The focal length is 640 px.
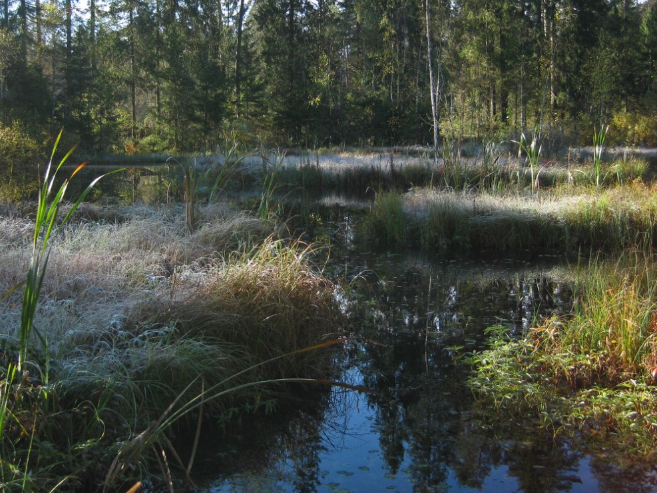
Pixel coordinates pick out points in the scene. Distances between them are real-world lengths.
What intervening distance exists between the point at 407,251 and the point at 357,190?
22.7 feet

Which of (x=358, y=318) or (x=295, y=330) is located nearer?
(x=295, y=330)

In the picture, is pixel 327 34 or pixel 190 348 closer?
pixel 190 348

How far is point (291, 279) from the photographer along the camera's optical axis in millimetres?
4700

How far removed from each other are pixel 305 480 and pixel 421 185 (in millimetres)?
11387

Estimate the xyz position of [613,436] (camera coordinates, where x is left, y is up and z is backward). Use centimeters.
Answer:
(-151, -100, -344)

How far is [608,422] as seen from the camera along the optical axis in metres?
3.55

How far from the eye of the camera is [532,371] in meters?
4.18

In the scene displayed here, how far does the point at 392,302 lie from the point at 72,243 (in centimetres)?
303

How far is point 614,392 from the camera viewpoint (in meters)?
3.76

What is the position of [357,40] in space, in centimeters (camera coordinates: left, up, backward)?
(-137, 986, -3051)

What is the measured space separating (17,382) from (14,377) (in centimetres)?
12

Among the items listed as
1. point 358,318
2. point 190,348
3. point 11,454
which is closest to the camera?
point 11,454

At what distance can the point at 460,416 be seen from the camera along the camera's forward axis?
12.3 ft

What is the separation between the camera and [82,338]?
3.79 m

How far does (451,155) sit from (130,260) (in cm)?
711

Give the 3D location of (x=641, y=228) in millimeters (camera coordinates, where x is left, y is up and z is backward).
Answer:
(-3929, 232, -8061)

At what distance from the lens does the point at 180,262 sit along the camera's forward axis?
5.83 metres

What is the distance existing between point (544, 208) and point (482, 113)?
58.1 feet

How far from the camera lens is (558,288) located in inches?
259

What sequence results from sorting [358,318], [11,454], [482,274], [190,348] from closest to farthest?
[11,454] < [190,348] < [358,318] < [482,274]

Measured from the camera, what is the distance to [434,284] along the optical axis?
6.99m

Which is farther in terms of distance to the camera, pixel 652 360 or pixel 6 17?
pixel 6 17
